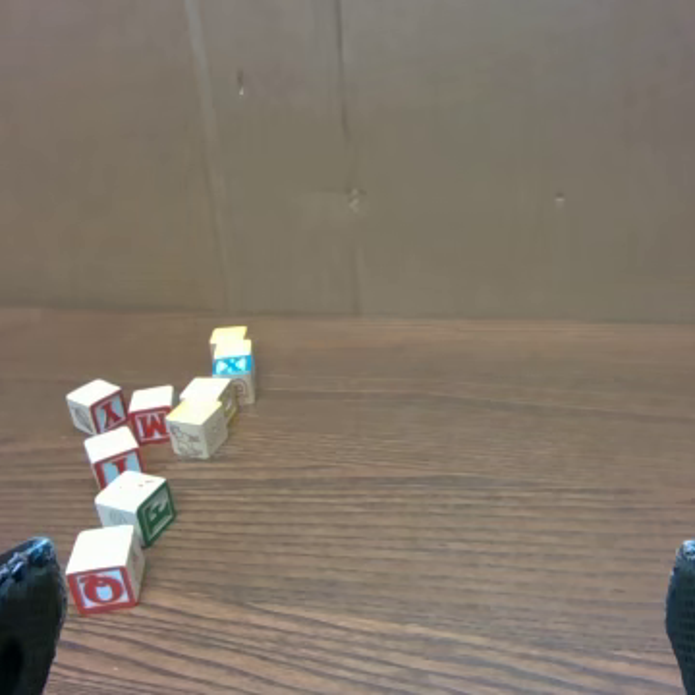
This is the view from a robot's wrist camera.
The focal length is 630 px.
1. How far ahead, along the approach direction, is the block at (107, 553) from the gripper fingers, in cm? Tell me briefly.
17.4 cm.
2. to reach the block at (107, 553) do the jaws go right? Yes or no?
no
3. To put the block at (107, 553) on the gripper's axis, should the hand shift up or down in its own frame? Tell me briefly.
You'd move down.
